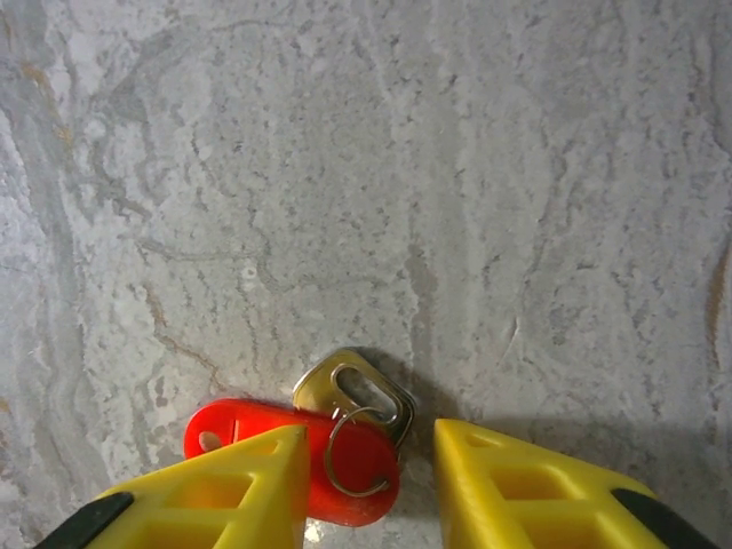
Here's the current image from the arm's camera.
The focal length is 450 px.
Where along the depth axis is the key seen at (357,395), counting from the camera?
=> 3.8 inches
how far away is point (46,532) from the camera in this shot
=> 4.4 inches
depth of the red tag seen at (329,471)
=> 3.6 inches
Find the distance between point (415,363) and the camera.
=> 3.7 inches
